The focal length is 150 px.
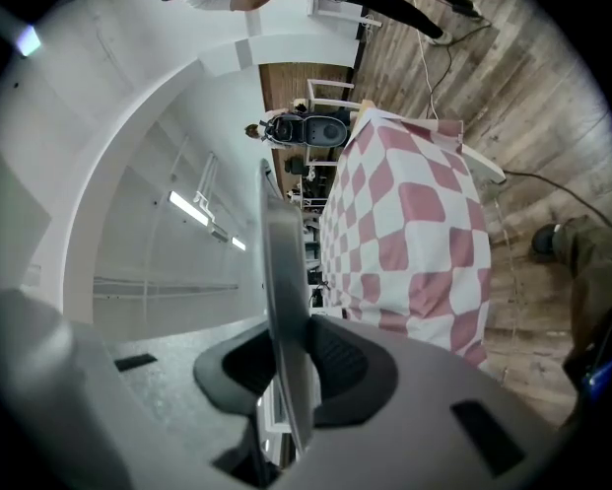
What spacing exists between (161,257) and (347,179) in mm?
3358

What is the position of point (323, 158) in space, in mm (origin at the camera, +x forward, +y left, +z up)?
(3261, -434, 2068)

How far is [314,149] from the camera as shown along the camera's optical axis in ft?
9.844

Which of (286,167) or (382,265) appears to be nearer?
(382,265)

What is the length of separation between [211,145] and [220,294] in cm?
439.3

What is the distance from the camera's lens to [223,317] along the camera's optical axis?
177.96 inches

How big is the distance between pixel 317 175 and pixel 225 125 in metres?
2.263

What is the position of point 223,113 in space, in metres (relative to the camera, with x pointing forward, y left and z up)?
(1.917, 1.448, 2.343)

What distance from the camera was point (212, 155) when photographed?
107.25 inches

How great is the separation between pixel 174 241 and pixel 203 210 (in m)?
0.903

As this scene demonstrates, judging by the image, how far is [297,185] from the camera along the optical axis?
4292 mm

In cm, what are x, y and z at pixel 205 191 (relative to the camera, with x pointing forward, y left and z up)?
(267.0, 210.3, 112.5)

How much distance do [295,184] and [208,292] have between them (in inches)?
158.56

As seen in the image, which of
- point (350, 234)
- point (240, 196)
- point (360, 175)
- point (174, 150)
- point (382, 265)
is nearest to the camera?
point (382, 265)

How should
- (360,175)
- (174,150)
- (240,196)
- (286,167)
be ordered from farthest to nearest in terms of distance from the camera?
(240,196), (286,167), (174,150), (360,175)

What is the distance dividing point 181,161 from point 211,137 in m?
0.781

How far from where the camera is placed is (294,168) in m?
3.329

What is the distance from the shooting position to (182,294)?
266.0 cm

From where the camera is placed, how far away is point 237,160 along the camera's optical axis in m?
3.055

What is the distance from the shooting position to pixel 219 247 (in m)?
4.498

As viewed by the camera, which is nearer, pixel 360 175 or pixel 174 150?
pixel 360 175

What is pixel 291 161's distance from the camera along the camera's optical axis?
3278 mm

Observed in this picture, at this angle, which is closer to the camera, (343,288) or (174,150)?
(343,288)
